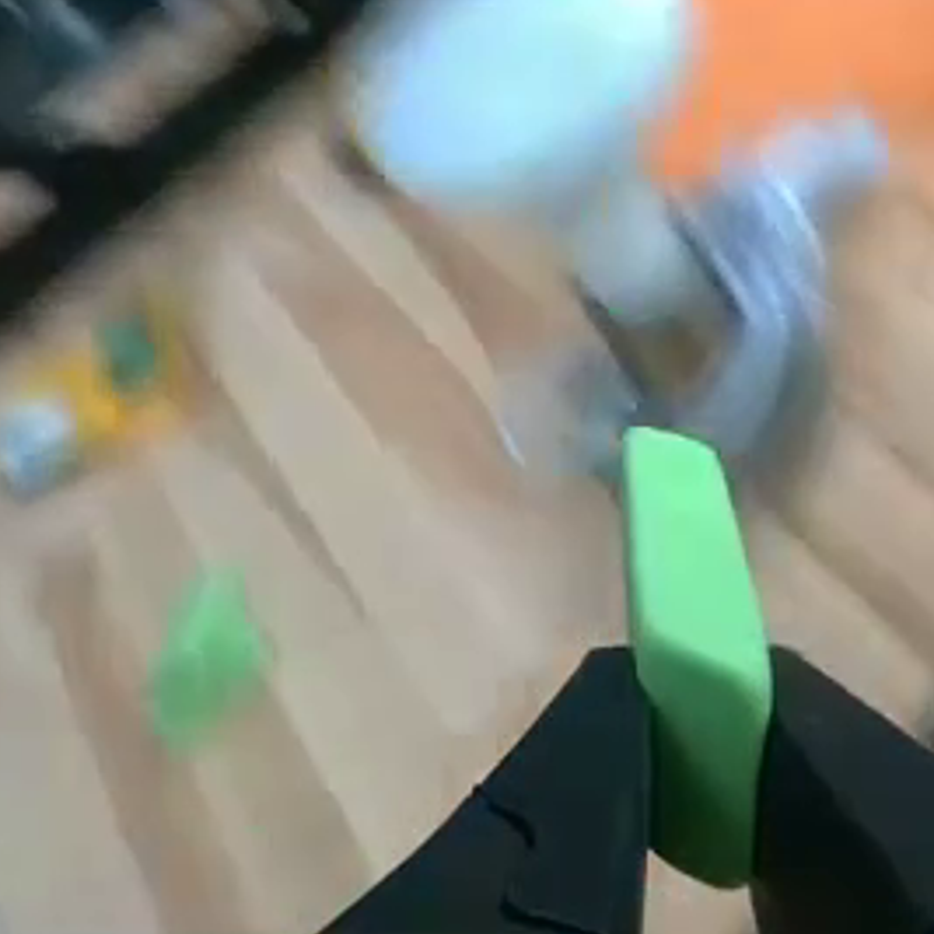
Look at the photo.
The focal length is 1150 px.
How broad is the green eraser seen at <690, 589> in cm? Leave out the unit.
=> 1
Range to the green eraser seen at <690, 589> in cm? Leave out the unit.
=> 10
